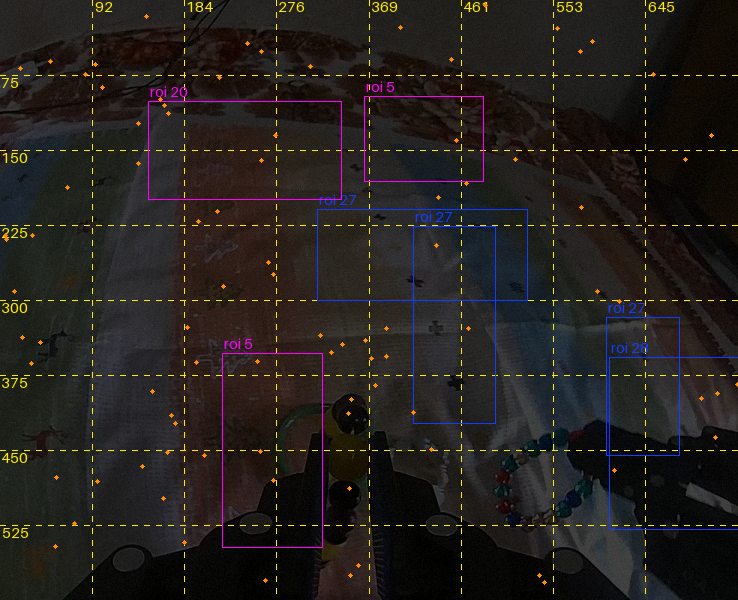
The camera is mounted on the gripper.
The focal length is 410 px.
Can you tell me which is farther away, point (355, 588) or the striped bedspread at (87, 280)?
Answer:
the striped bedspread at (87, 280)
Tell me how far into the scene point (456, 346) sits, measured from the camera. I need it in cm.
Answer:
approx. 37.4 cm
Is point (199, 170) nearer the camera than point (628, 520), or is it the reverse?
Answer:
point (628, 520)
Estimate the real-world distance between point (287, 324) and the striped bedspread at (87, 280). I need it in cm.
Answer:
approx. 19.2 cm
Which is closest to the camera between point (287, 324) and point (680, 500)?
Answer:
point (680, 500)
